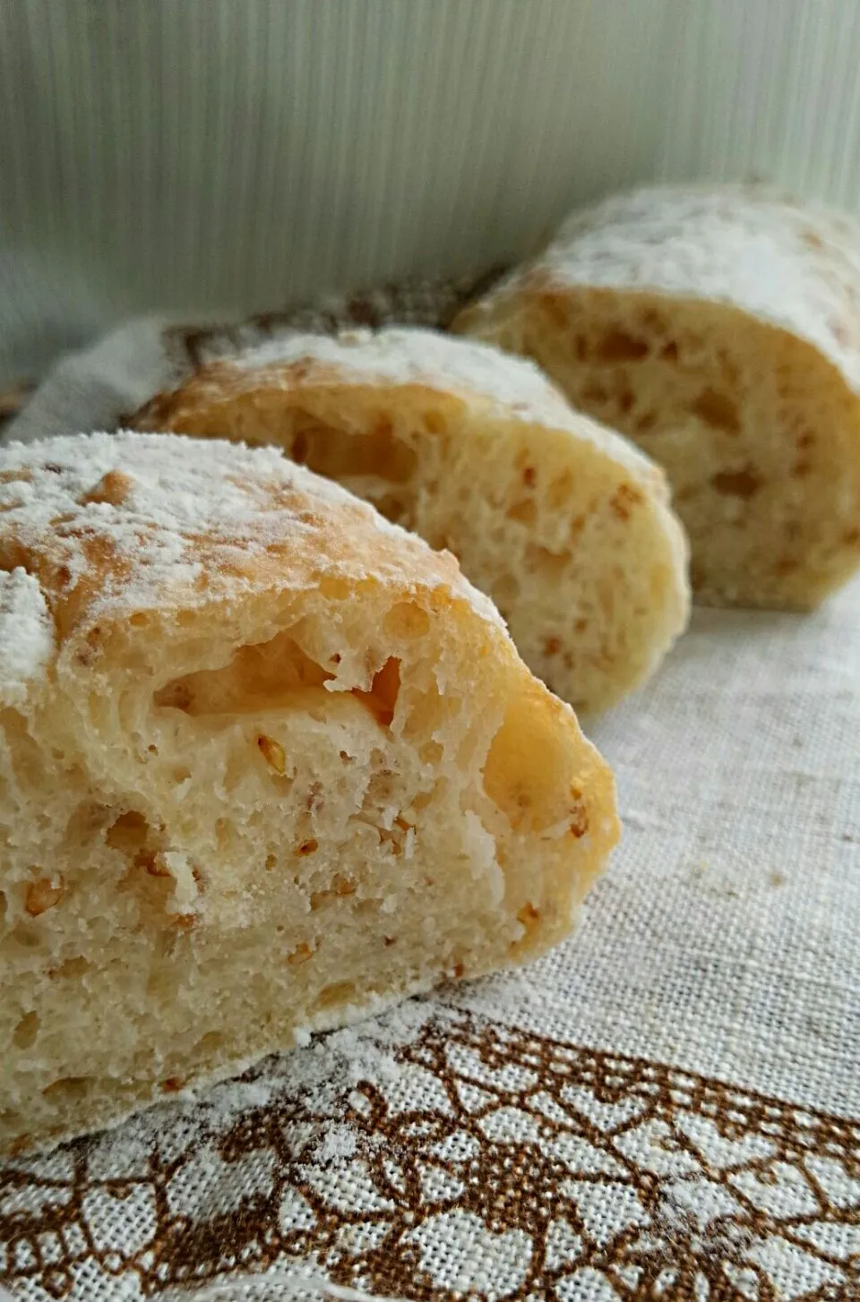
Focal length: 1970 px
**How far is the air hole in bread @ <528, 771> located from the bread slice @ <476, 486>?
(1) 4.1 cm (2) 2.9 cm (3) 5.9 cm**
(3) 5.9 cm

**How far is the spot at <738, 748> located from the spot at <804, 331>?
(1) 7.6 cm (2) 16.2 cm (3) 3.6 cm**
(1) 7.6 cm

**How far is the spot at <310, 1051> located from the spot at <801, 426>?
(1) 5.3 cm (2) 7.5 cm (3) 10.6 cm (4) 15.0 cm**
(4) 15.0 cm

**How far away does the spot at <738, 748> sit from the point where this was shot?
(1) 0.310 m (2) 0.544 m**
(1) 0.310 m

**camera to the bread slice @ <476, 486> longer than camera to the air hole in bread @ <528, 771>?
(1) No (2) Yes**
(2) Yes

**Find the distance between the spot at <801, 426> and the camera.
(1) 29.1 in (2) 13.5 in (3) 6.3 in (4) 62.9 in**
(2) 13.5 in

